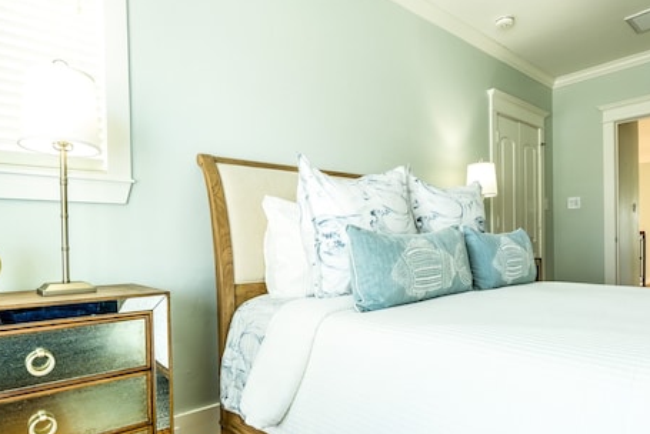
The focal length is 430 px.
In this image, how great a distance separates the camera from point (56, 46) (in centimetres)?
158

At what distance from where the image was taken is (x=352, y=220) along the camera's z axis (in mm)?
1549

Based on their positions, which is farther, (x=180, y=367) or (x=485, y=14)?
(x=485, y=14)

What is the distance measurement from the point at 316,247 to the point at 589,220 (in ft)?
12.2

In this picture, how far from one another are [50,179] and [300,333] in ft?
3.37

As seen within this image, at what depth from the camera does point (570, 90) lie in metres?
4.36

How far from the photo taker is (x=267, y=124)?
2.15 m

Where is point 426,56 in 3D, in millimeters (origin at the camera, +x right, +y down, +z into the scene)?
(702, -1103, 3070)

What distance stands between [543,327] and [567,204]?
389 centimetres

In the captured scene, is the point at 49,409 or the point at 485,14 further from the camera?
the point at 485,14

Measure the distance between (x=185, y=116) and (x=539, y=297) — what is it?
158 cm

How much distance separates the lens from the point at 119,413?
1.16 m

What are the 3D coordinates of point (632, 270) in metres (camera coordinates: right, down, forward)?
(3.21, 0.57, 4.45)

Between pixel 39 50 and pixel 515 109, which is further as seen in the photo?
pixel 515 109

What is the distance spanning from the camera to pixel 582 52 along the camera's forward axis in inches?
151

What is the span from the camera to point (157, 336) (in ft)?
4.06

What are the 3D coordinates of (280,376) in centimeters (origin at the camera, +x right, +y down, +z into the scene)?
(-13, 47, 123)

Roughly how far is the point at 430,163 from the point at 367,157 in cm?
66

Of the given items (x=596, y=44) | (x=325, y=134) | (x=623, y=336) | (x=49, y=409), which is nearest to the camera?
(x=623, y=336)

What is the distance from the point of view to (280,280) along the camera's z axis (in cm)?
166

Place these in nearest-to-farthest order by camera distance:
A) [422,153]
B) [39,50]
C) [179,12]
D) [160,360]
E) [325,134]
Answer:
[160,360], [39,50], [179,12], [325,134], [422,153]

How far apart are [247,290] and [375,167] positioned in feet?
4.16

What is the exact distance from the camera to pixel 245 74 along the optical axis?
2.08 meters
